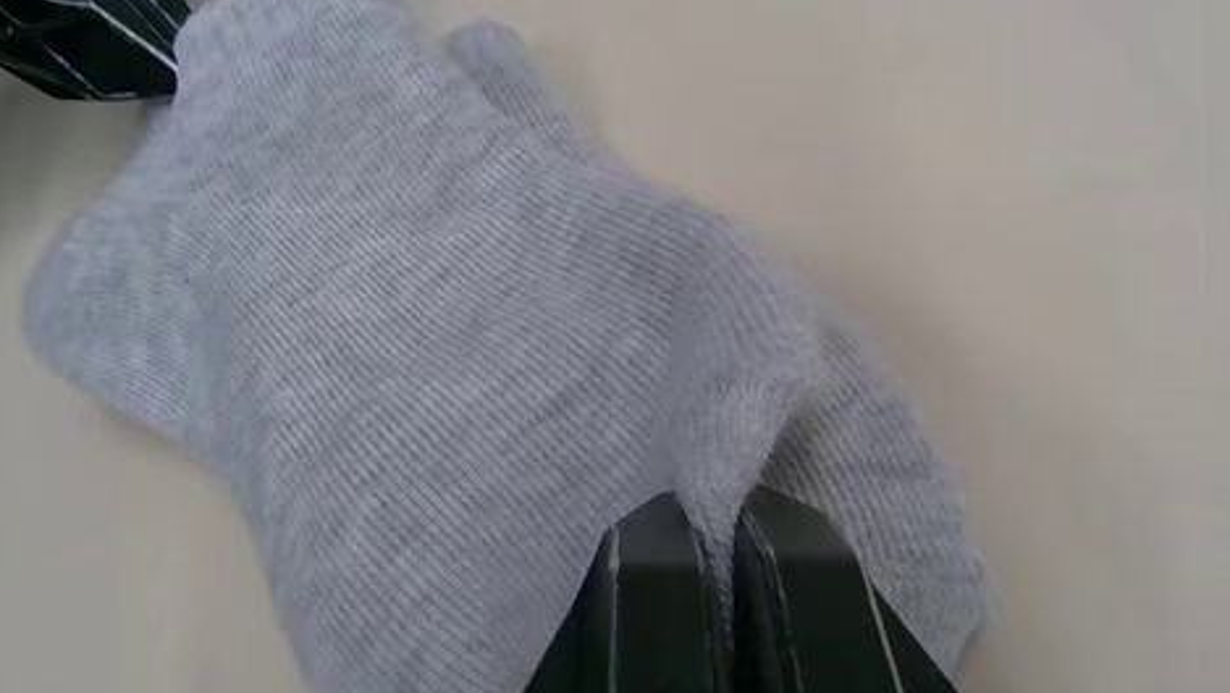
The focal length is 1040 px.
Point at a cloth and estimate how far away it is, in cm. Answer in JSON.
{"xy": [444, 339], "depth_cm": 12.7}
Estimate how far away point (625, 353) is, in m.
0.117
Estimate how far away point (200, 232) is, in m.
0.157
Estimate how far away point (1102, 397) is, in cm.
11.7
